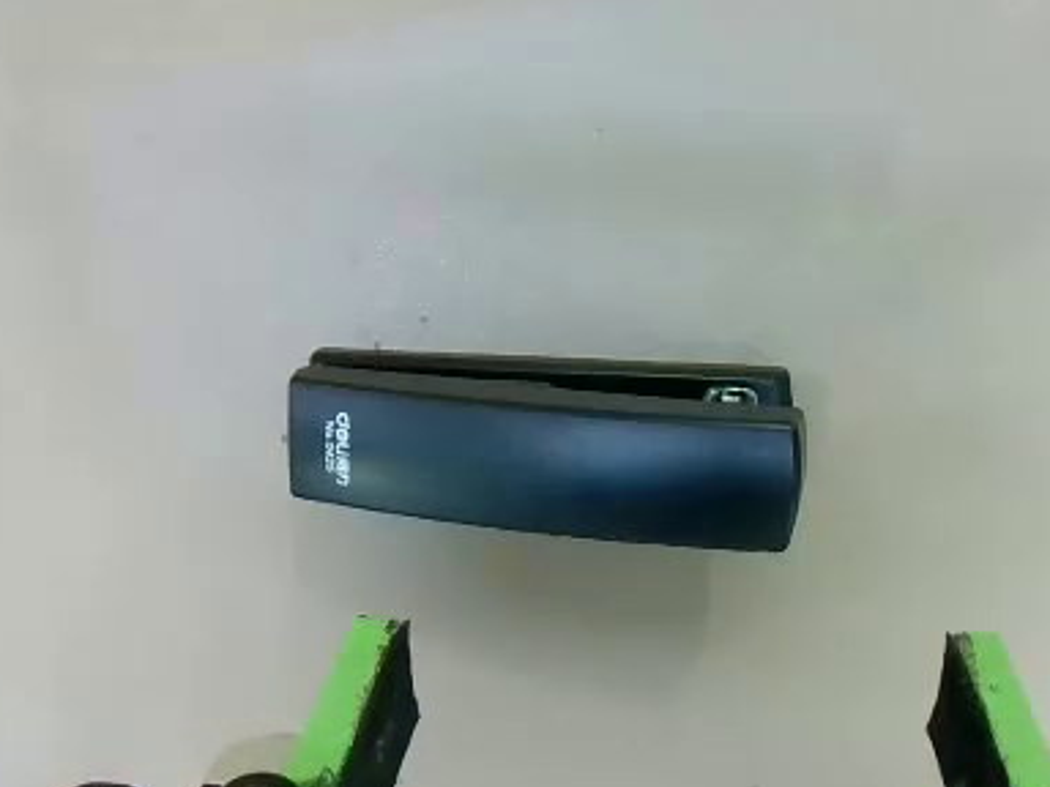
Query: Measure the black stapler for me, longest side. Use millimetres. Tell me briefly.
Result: The estimate for the length of the black stapler is 99 millimeters.
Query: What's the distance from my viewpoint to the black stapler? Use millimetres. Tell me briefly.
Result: The depth of the black stapler is 182 millimeters.
